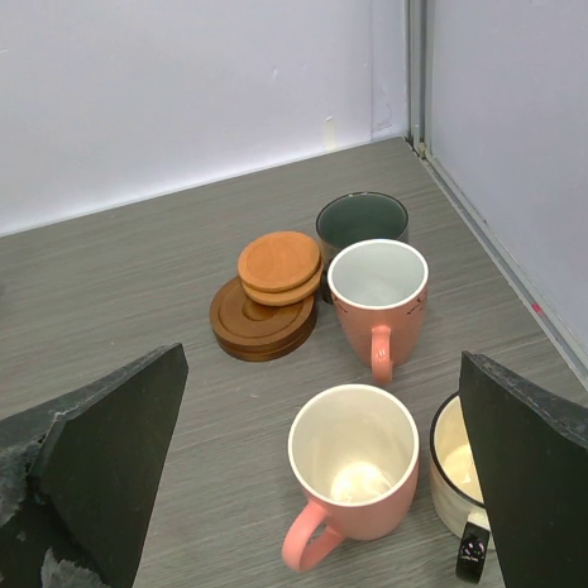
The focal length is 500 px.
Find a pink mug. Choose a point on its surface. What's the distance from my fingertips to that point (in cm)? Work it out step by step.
Where the fingertips would meet: at (318, 362), depth ~ 14.9 cm
Pink mug: at (353, 445), depth ~ 36.4 cm
Ahead = object depth - fingertip depth = 36.4 - 14.9 = 21.5 cm
Right of the fingertips ~ 2.1 cm
Down from the fingertips ~ 8.7 cm
Straight-line distance = sqrt(ahead**2 + right**2 + down**2) = sqrt(21.5**2 + 2.1**2 + 8.7**2) = 23.3 cm
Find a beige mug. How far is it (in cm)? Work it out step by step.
Location: (457, 493)
Opposite edges: (437, 411), (477, 580)
Apparent size = sqrt((477 - 437)**2 + (580 - 411)**2) = 174 px
True size ~ 10.2 cm
Depth = focal length * true size / apparent size = 500 * 10.2 / 174 = 29.3 cm
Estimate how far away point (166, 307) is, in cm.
55.7
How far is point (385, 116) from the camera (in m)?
0.752
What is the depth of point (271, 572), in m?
0.357
